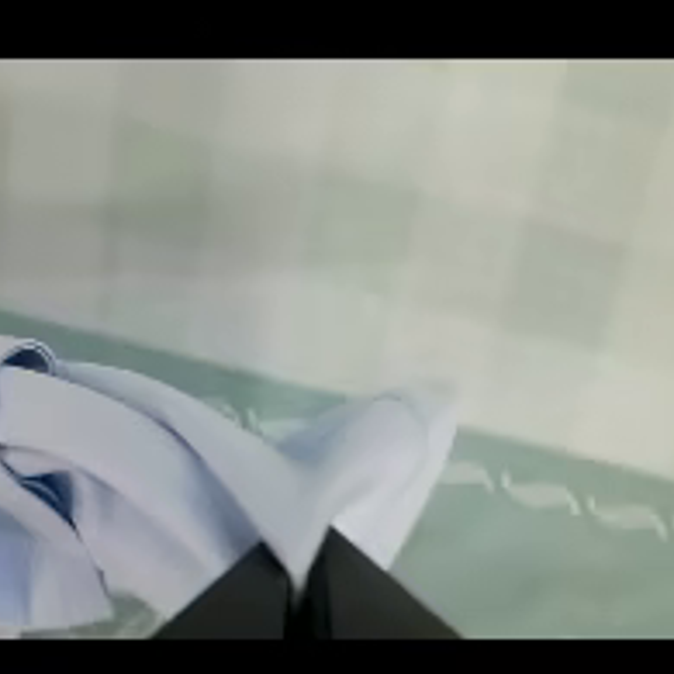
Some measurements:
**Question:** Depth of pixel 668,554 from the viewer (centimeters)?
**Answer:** 32.1cm.

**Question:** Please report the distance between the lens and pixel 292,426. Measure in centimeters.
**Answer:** 32.5cm.

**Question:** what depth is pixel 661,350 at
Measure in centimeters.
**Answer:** 30.9cm.

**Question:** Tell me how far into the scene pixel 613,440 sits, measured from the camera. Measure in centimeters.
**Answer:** 31.6cm.

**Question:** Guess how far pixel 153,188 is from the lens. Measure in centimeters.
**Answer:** 30.9cm.

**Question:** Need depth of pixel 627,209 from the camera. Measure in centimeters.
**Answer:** 30.2cm.

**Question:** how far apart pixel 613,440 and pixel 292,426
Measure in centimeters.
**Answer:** 12.7cm.

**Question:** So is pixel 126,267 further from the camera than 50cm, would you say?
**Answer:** No.

